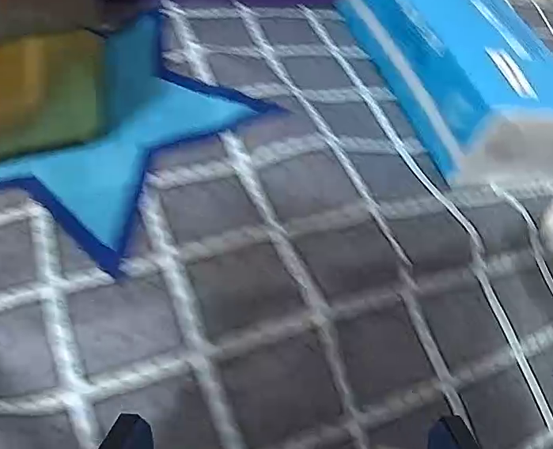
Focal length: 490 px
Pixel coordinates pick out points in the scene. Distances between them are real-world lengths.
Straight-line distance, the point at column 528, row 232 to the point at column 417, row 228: 6.8 centimetres.
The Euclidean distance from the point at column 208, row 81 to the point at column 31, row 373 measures 15.8 centimetres.
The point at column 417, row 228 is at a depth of 20.3 centimetres.
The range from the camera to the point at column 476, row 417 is 16.4 centimetres.
